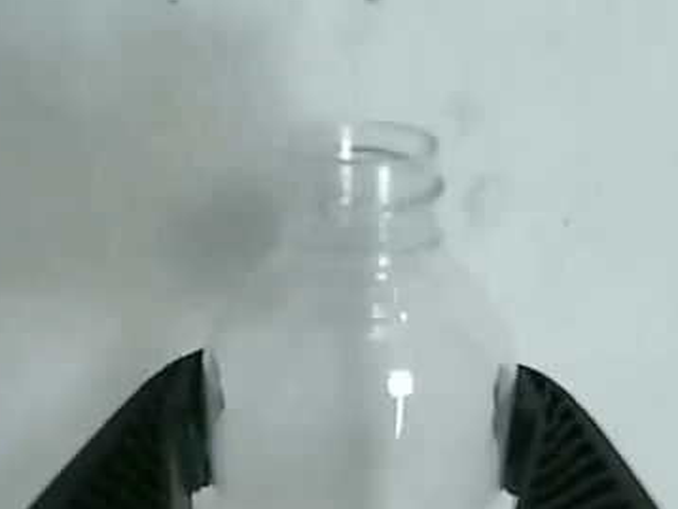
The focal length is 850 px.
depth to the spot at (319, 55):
14.5 centimeters
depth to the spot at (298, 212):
15.0 centimeters
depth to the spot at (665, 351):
16.4 centimeters
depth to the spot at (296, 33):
14.4 centimeters
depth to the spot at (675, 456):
17.0 centimeters
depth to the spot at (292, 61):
14.5 centimeters
